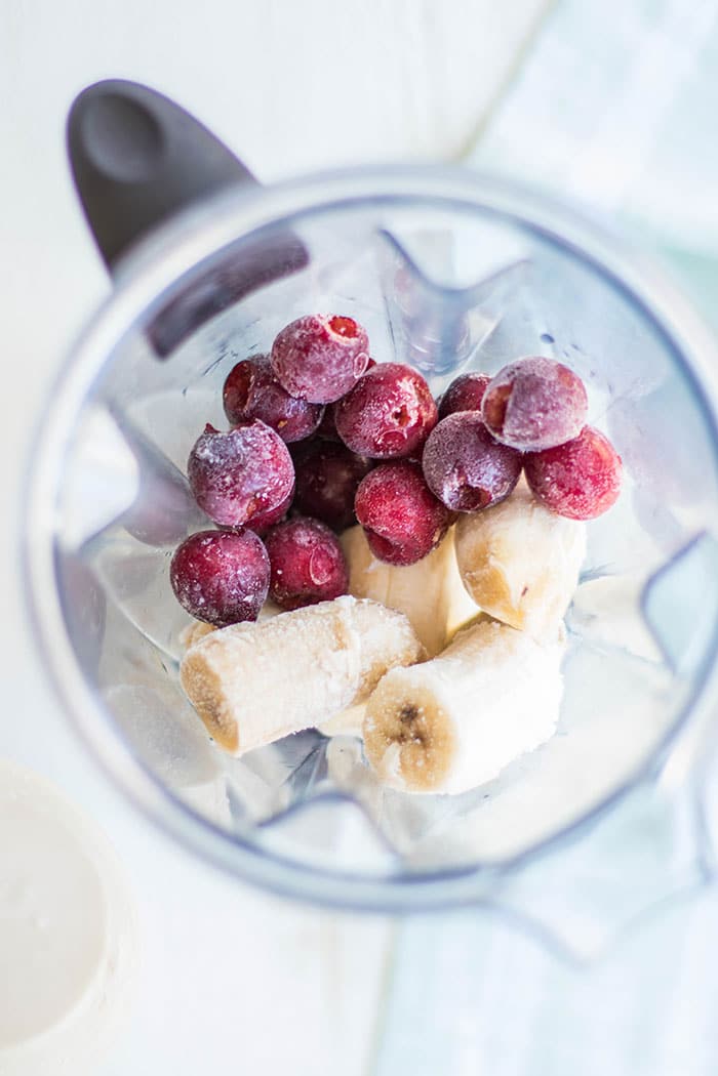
Looking through the camera, the peeled banana segment at pixel (291,669) is about 0.337m away.
The physical width of the peeled banana segment at pixel (291,669) comes out to 0.024m.
The frozen cherry at pixel (241,474) has a width of 0.023m.
The black blender handle at pixel (159,184) lies at roughly 0.327m from the camera.
Lengthwise, the peeled banana segment at pixel (291,669) comes in at around 0.049m.
The span of the black blender handle at pixel (159,184) from edge to edge is 0.034m.
